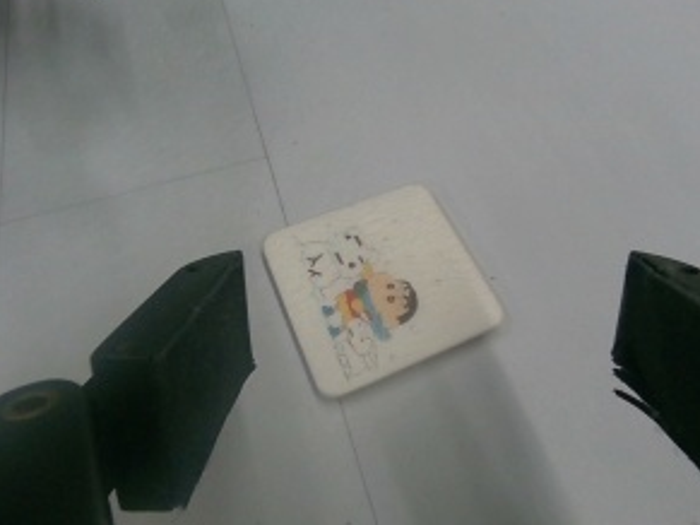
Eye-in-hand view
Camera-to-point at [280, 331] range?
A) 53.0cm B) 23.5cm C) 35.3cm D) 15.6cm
D
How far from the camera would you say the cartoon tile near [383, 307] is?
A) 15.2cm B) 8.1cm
A
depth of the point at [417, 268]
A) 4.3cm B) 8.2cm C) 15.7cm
C
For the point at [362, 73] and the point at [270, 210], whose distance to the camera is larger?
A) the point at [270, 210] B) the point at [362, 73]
B
